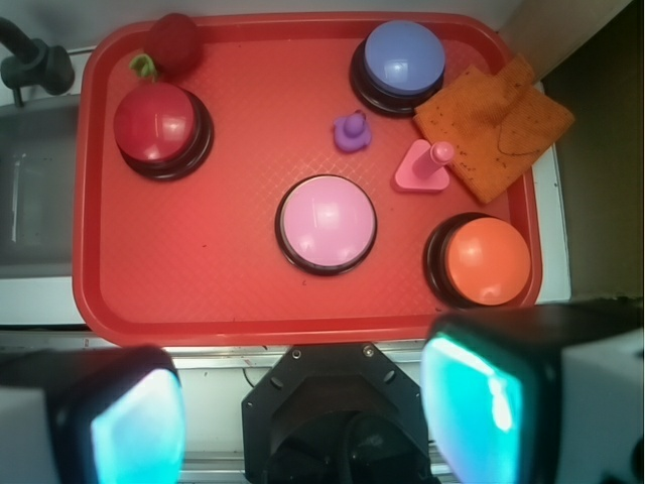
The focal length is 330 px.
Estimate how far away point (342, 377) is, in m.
0.258
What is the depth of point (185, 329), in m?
0.282
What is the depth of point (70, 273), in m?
0.290
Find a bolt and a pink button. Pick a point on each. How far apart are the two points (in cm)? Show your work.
Bolt: at (428, 166), depth ≈ 26.2 cm
Pink button: at (325, 223), depth ≈ 26.4 cm
Difference in the image plane ≈ 9.4 cm
Depth difference = 26.4 − 26.2 = 0.2 cm
Straight-line distance = √(difference in the image plane² + depth difference²) = √(9.4² + 0.2²) = 9.4 cm
